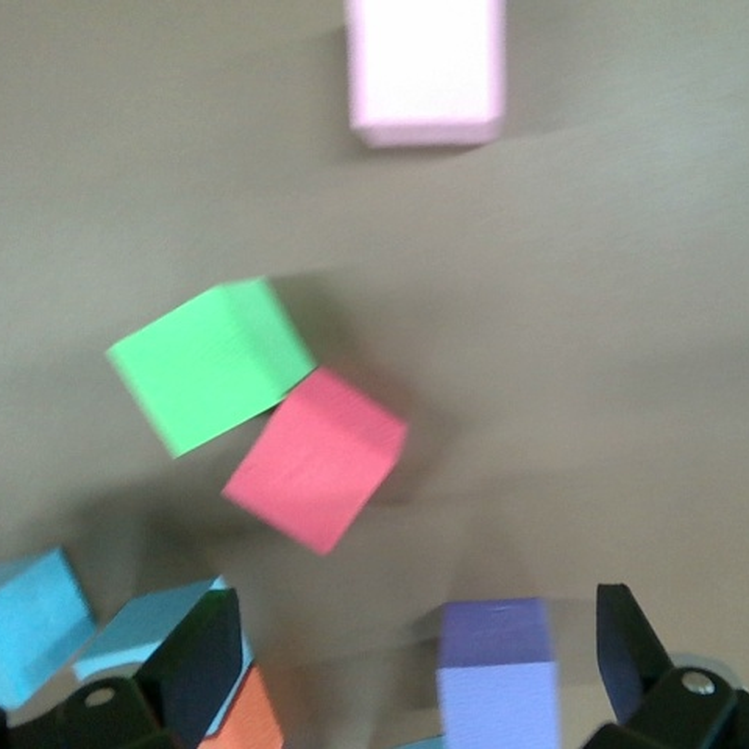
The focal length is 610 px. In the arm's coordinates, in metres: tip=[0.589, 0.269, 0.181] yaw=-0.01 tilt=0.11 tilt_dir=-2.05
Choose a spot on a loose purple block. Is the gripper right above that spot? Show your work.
Loose purple block: at (498, 673)
Going straight down, the gripper lands at: (452, 414)
Offset right in the image ≈ 0.025 m
Offset up in the image ≈ -0.124 m
Image right, in the arm's axes = (cos(yaw), sin(yaw)) = (cos(-0.01), sin(-0.01)) = (1.000, -0.010)
Image up, in the arm's axes = (-sin(yaw), cos(yaw)) = (0.010, 1.000)
Move = offset right × image right + offset up × image up = 0.025 × (1.000, -0.010) + (-0.124) × (0.010, 1.000) = (0.024, -0.124) m
Goal = tip + move = (0.589, 0.269) + (0.024, -0.124) = (0.613, 0.145) m
Length of the move = √(0.024² + (-0.124)²) = 0.126 m
Lined up (within 0.02 m)? 0.126 ≥ 0.02, so no
